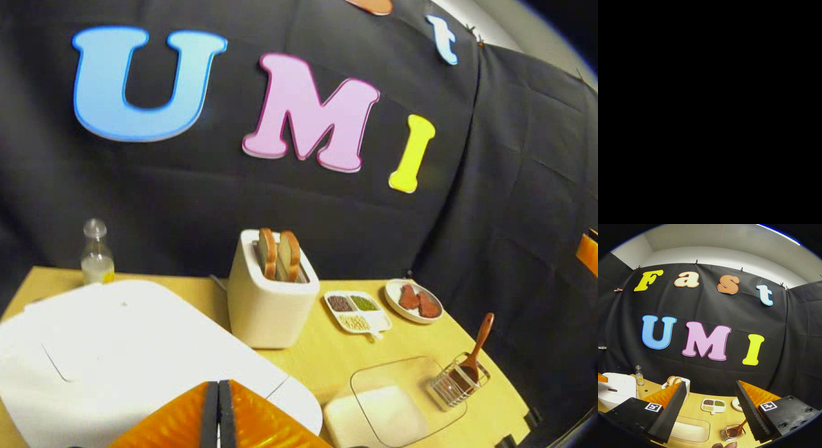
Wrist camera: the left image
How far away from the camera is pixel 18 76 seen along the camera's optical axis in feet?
0.986

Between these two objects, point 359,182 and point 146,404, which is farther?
point 359,182

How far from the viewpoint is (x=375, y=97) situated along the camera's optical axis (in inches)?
28.64

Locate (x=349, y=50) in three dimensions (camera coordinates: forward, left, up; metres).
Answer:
(0.632, -0.173, 0.513)

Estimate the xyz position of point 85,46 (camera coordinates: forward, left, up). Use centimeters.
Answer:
(35.8, 37.4, 43.2)

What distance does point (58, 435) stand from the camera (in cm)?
8.6

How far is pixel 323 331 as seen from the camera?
0.571 meters

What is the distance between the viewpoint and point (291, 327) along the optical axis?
1.560 feet

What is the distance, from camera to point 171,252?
0.648m

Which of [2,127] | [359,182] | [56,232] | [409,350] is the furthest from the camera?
[359,182]

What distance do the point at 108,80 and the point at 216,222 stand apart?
1.468 feet

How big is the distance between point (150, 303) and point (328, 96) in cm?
65.5

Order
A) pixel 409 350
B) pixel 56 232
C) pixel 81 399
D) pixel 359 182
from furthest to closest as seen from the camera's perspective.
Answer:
pixel 359 182
pixel 409 350
pixel 56 232
pixel 81 399

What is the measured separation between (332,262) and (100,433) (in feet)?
2.754

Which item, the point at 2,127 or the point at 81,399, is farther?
the point at 2,127

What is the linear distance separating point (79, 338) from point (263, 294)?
29.3 centimetres

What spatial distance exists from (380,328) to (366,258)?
39.6 centimetres

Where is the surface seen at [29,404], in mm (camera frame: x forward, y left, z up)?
(93, 173, -143)

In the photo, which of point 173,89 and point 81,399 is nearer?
point 81,399

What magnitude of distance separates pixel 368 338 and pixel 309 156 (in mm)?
499

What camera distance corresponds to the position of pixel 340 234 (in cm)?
87.6

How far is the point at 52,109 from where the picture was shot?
1.245 feet

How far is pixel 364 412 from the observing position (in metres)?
0.357
